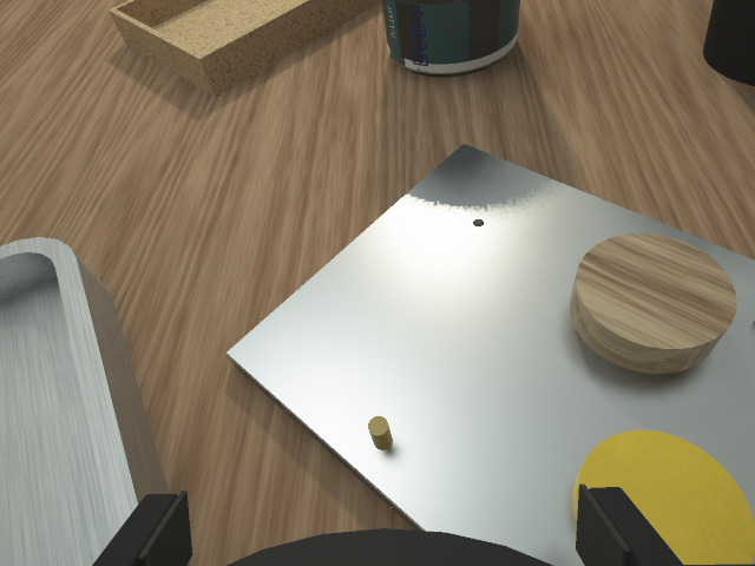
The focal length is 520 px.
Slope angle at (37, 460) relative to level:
0°
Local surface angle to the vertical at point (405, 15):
0°
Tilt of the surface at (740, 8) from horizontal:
83°
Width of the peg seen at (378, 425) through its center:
0.6 centimetres
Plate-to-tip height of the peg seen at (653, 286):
1.4 centimetres
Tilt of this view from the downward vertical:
39°
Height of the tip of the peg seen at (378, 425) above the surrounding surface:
1.1 centimetres
